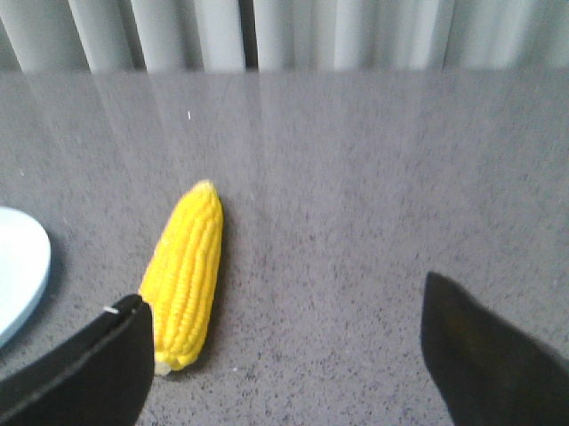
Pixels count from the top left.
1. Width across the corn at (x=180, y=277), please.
49 millimeters
